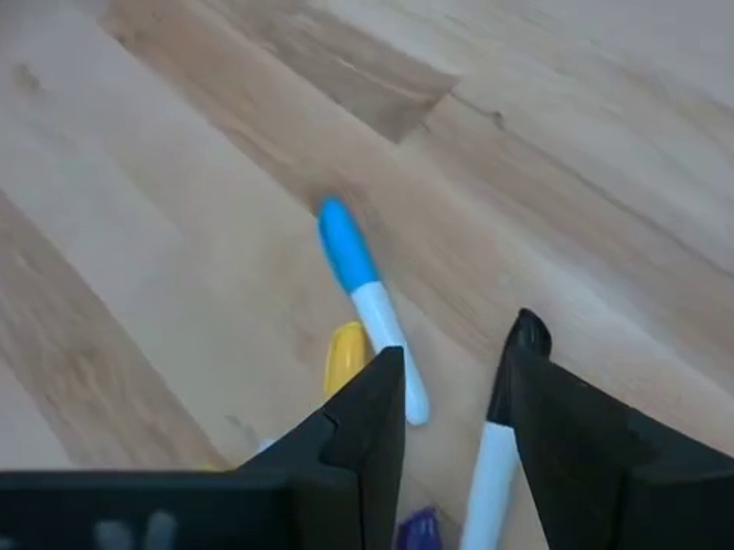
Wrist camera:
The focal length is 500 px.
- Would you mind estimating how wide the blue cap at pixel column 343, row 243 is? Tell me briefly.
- The blue cap at pixel column 343, row 243 has a width of 1.5 centimetres.
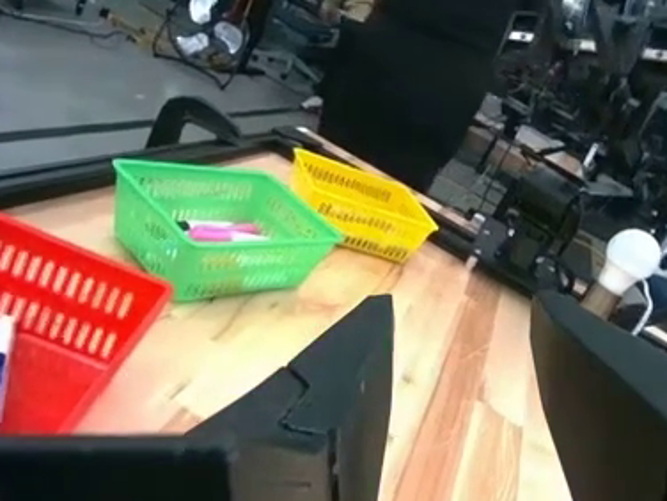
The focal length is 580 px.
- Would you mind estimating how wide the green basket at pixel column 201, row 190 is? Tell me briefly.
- The green basket at pixel column 201, row 190 has a width of 16.6 centimetres.
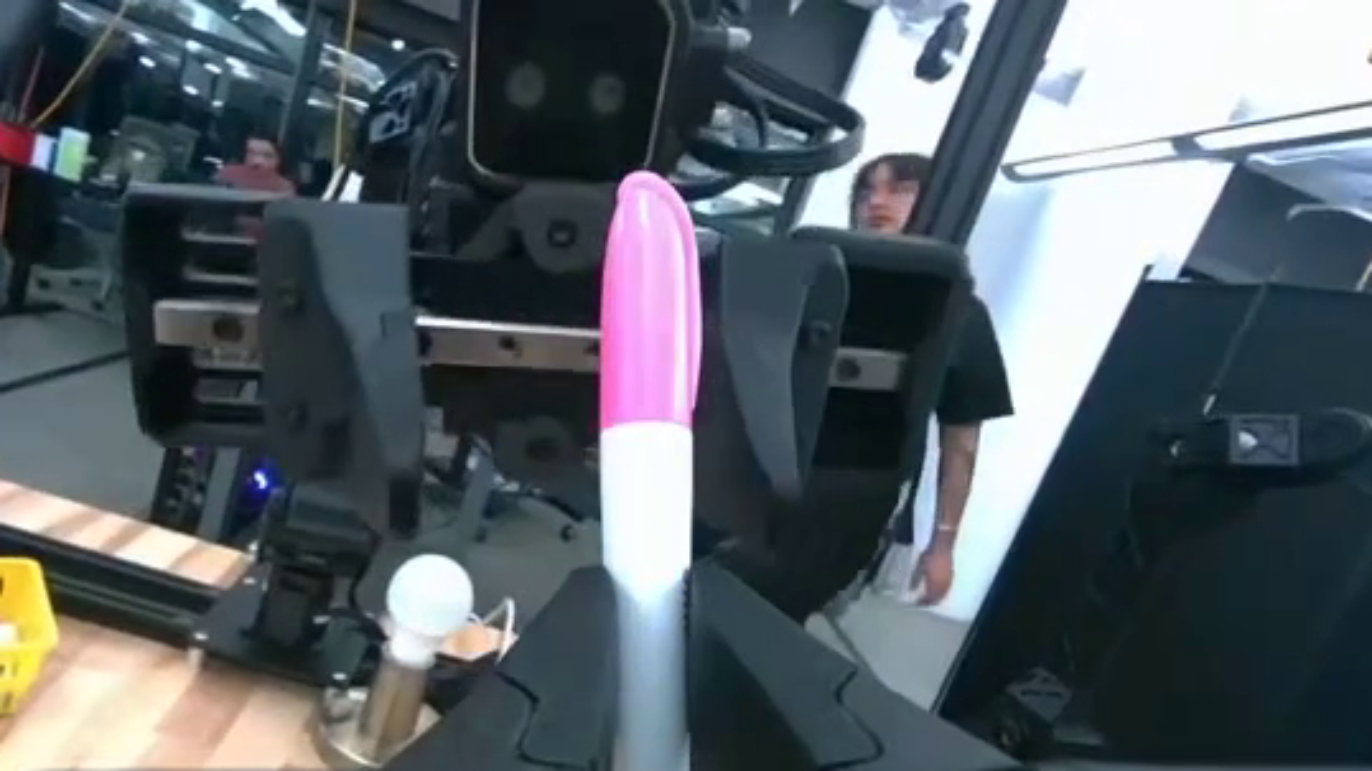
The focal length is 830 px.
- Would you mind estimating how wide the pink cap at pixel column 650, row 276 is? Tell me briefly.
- The pink cap at pixel column 650, row 276 has a width of 1.3 centimetres.
